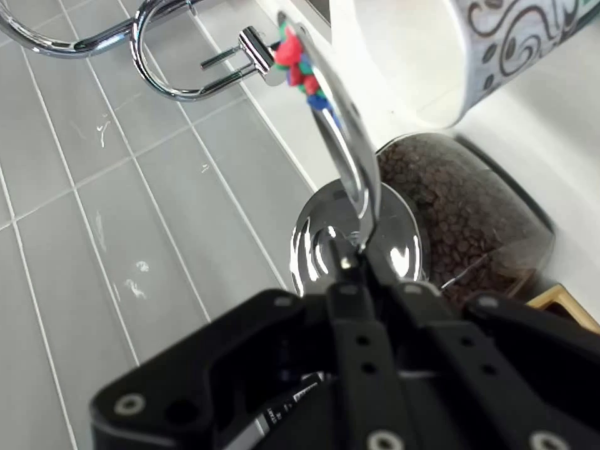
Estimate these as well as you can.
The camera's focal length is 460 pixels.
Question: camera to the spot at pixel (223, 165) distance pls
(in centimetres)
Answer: Estimated at 67cm.

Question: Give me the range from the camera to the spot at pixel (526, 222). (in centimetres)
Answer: The spot at pixel (526, 222) sits about 36cm away.

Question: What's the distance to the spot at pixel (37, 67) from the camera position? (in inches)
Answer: 32in, roughly.

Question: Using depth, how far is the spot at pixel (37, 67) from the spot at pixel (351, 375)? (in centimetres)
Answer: It's about 92cm.

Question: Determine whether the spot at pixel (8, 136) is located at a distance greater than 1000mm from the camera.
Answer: nope

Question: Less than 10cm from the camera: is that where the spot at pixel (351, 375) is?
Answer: yep

